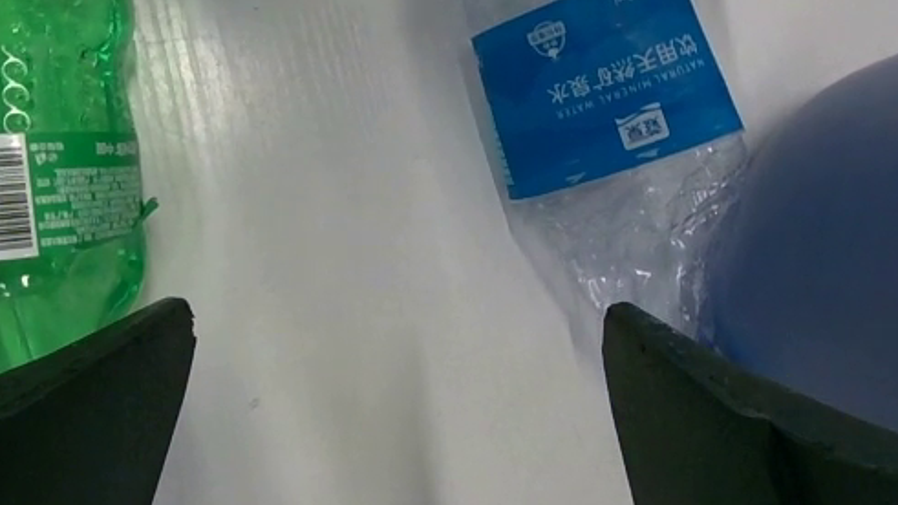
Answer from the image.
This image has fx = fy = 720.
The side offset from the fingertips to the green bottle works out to 9.4cm left.
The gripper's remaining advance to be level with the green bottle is 4.0cm.
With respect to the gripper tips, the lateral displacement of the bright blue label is 6.5cm right.
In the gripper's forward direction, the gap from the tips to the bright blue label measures 11.0cm.
